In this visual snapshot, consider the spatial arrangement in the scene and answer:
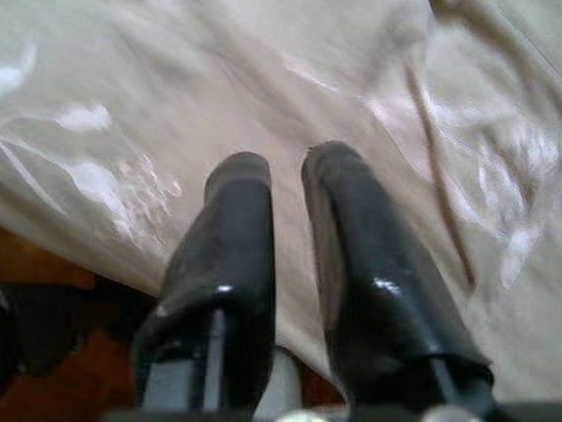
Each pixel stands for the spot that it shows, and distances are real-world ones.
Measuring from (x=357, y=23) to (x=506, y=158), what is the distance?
0.12 metres

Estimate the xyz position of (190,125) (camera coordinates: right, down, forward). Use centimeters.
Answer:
(-5.9, -5.5, 25.0)

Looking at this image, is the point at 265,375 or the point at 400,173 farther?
the point at 400,173

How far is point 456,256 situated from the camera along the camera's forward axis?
23.6 centimetres

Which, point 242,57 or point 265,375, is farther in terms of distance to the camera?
point 242,57

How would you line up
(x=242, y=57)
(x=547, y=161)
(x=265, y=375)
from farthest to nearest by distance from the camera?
(x=242, y=57) → (x=547, y=161) → (x=265, y=375)

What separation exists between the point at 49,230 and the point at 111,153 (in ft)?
0.24

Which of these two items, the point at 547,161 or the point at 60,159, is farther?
the point at 60,159

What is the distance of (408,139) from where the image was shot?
0.24 meters

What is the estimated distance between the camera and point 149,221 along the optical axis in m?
0.26

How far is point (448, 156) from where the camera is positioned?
24.2cm

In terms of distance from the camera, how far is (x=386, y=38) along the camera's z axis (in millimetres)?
246

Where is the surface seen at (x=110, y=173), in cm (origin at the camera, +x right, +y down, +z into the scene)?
(-11.2, -2.5, 25.3)

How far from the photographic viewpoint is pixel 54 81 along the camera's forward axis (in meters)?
0.25

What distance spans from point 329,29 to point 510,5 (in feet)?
0.38

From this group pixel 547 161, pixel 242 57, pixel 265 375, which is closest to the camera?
pixel 265 375

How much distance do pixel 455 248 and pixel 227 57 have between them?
7.35 inches

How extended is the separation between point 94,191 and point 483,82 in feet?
0.85

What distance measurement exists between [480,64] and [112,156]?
0.24 m

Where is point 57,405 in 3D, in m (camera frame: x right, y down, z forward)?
(-0.488, 0.422, 0.851)

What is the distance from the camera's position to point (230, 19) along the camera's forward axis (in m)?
0.25

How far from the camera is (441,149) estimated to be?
242mm

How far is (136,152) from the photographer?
0.25 meters
